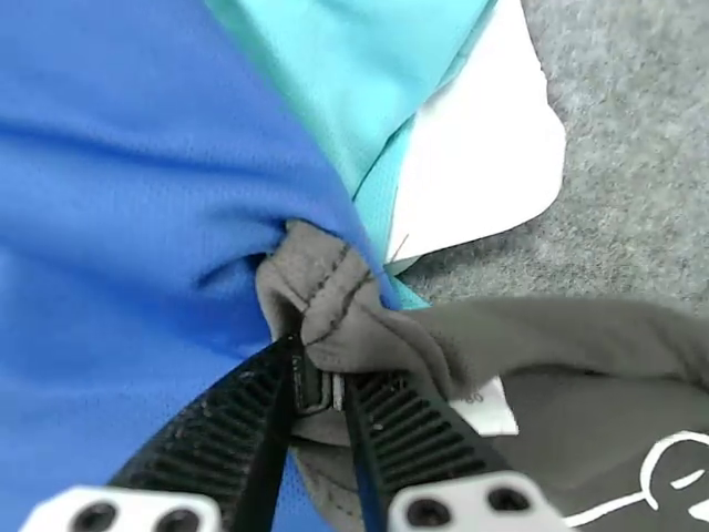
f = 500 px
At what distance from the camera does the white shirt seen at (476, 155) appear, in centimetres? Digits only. 12.3
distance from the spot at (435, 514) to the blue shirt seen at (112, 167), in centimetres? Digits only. 9.2
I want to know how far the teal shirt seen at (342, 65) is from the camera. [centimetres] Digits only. 11.7
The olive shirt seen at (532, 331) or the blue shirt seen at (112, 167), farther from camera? olive shirt
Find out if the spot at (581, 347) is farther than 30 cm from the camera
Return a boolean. False
